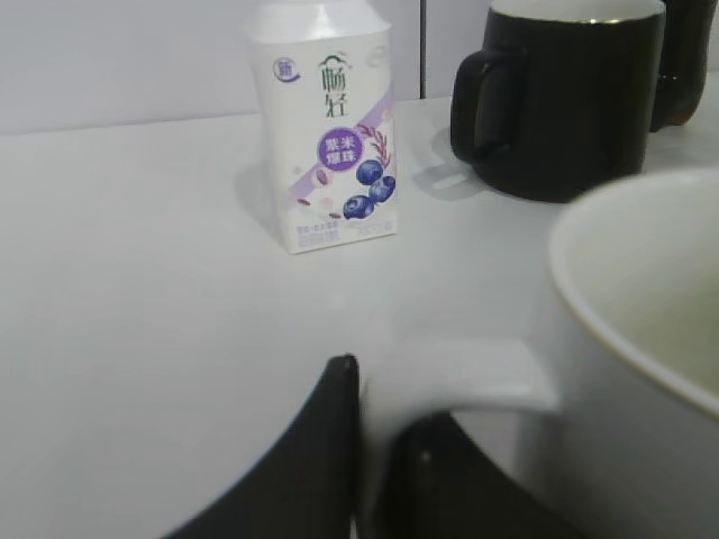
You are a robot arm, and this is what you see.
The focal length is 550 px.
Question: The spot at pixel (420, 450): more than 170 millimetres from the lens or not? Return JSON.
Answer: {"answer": false}

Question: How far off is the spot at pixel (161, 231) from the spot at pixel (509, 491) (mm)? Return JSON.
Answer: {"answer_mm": 240}

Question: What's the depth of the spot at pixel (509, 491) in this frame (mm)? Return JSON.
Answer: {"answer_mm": 71}

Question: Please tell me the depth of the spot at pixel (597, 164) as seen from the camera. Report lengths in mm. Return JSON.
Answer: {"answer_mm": 271}

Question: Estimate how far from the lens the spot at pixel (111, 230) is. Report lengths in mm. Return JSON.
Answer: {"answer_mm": 280}

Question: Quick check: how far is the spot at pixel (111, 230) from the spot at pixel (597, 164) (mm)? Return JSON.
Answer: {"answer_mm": 242}

